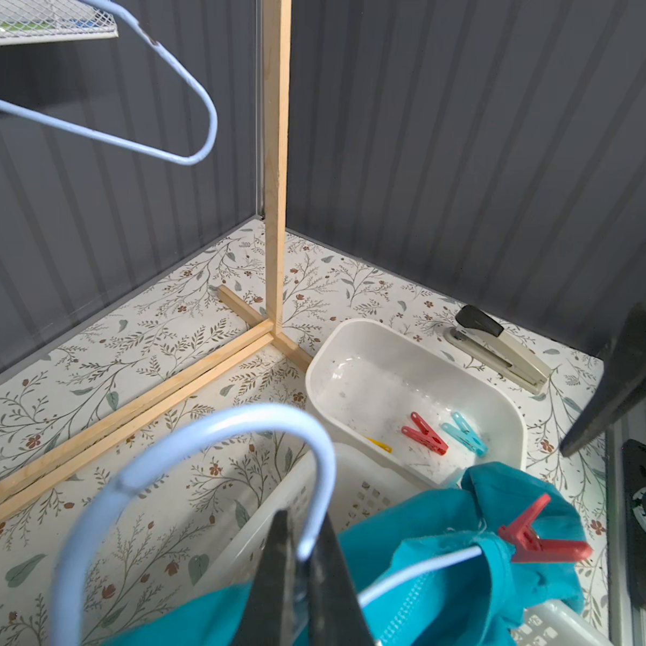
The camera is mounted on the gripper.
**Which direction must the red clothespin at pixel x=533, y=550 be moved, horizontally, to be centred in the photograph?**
left

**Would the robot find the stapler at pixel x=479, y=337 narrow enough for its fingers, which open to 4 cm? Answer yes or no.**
no

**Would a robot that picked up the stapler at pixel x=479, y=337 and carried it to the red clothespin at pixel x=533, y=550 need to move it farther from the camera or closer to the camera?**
closer

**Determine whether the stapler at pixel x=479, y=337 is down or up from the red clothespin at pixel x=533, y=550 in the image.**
up

